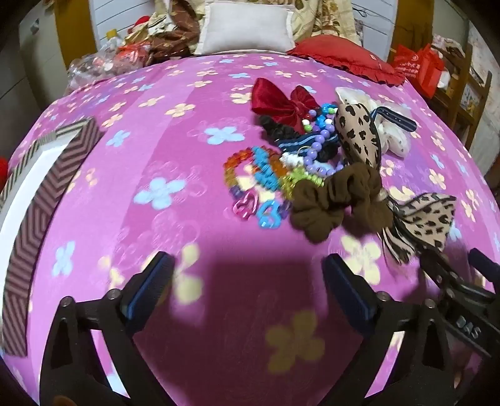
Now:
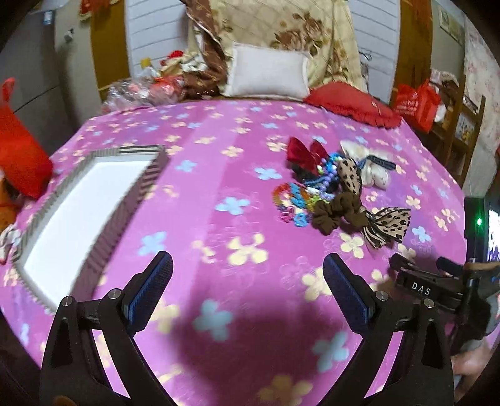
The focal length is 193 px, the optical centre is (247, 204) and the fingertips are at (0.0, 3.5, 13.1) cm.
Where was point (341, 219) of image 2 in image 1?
[345, 212]
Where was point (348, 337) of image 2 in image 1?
out of view
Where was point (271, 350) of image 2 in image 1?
out of view
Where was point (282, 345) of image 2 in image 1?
out of view
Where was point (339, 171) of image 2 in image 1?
[339, 126]
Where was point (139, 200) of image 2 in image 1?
[60, 196]
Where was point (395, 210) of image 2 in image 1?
[436, 200]
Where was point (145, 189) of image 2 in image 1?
[68, 179]
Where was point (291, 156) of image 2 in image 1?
[258, 105]
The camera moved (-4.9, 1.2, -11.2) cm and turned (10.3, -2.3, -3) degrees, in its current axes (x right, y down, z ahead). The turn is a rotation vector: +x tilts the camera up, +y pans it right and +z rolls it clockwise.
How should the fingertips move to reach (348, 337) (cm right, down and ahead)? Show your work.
Same point in image 1: out of view, so can't triangulate
Depth by eye ≈ 13.7 cm
Right of the camera ≈ 10.1 cm
Down from the camera ≈ 13.2 cm
Offset = (right, down, depth) - fingertips = (10.1, 13.2, 13.7) - (0.0, 3.5, 13.1) = (10.1, 9.7, 0.6) cm
If I closed now, would that point be between the fingertips? no
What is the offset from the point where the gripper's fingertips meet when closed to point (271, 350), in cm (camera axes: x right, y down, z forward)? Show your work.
Same point in image 1: out of view, so can't triangulate
Depth by eye ≈ 13.7 cm
Right of the camera ≈ 2.2 cm
Down from the camera ≈ 13.3 cm
Offset = (right, down, depth) - fingertips = (2.2, 13.3, 13.7) - (0.0, 3.5, 13.1) = (2.2, 9.8, 0.6) cm
If I closed now, would that point be between the fingertips? no
